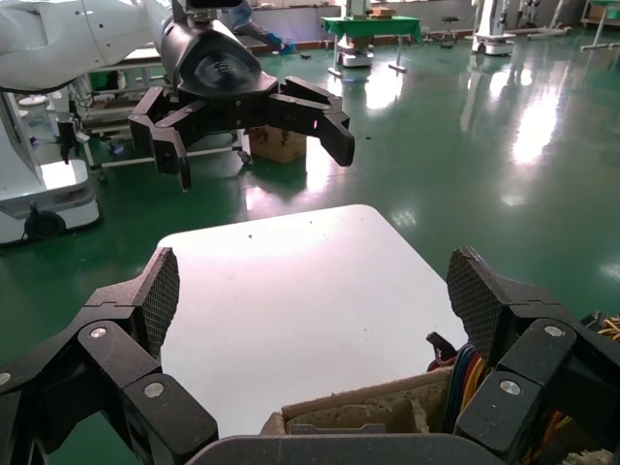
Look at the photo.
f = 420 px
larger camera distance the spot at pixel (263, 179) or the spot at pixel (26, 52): The spot at pixel (263, 179).
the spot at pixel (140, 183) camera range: 2.89 meters.
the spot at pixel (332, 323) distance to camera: 0.78 meters.
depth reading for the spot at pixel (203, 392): 0.65 meters.
